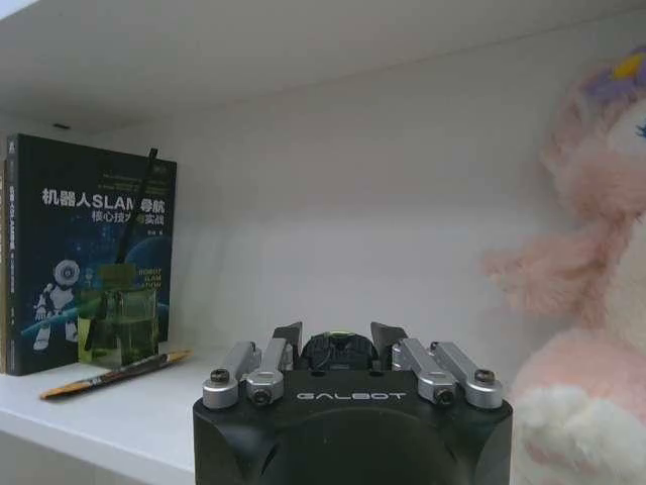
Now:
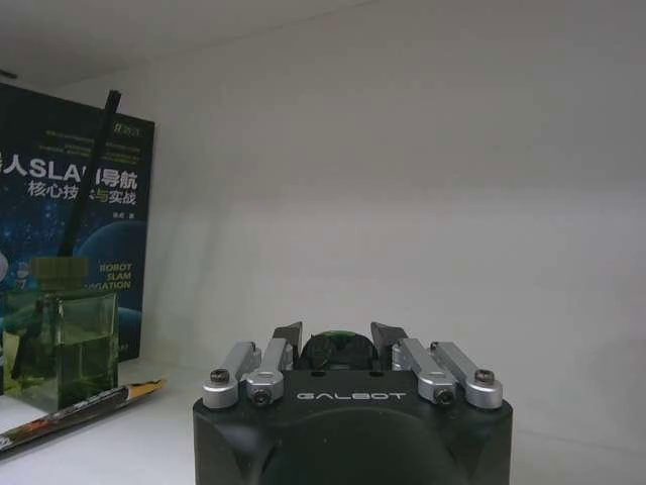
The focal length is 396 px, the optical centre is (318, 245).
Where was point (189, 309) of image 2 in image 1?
[206, 302]
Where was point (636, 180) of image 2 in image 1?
[498, 203]
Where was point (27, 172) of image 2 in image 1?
[91, 204]
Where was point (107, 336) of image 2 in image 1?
[150, 319]
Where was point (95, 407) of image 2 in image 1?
[146, 365]
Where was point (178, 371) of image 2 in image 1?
[199, 348]
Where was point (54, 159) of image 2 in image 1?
[107, 194]
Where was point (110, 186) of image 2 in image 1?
[146, 211]
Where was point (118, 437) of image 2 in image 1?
[164, 381]
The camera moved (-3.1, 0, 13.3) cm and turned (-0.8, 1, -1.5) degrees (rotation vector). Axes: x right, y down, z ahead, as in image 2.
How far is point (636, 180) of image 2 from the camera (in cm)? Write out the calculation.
Same point in image 1: (498, 203)
Lens distortion: small
Without the rotation = (498, 203) rotated by (0.8, -1, 1.5) degrees = (491, 202)
Parallax in x = 491 − 636 = -145 px
Pixels from centre = 491 − 318 = 173 px
Depth = (focal length × move right − pixels from centre × move ahead) ÷ parallax = (396 × (-3.1) − 173 × 13.3) ÷ (-145) = (-1227.6 − 2300.9) ÷ (-145) = -3528.5 ÷ (-145) = 24.3 cm
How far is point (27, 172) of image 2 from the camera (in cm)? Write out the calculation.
Same point in image 1: (91, 204)
Lens distortion: small
Without the rotation = (91, 204) rotated by (0.8, -1, 1.5) degrees = (83, 192)
Parallax in x = 83 − 27 = 56 px
Pixels from centre = 83 − 318 = -235 px
Depth = (focal length × move right − pixels from centre × move ahead) ÷ parallax = (396 × (-3.1) − (-235) × 13.3) ÷ 56 = (-1227.6 − (-3125.5)) ÷ 56 = 1897.9 ÷ 56 = 33.9 cm
